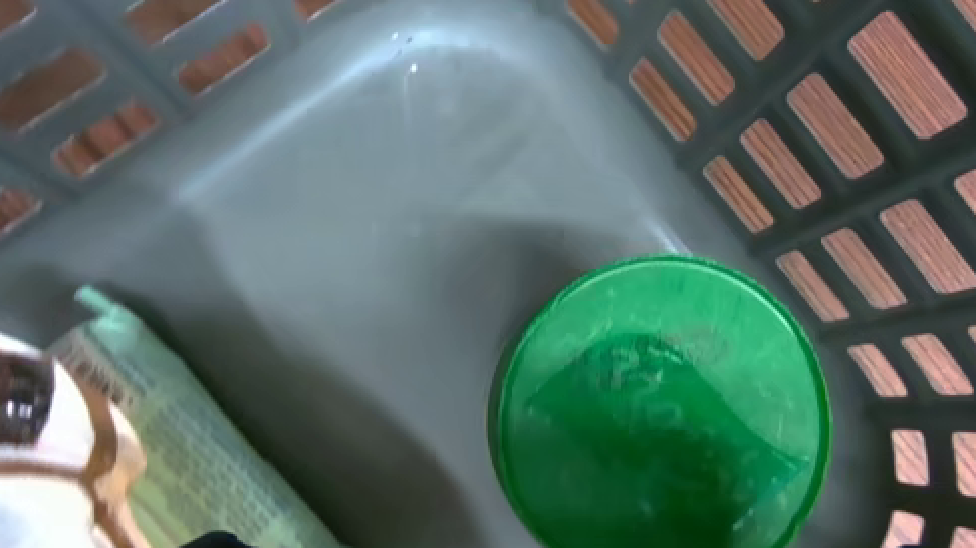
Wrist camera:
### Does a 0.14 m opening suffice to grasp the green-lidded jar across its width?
yes

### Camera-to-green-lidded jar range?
approx. 0.124 m

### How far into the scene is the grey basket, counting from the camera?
approx. 0.206 m

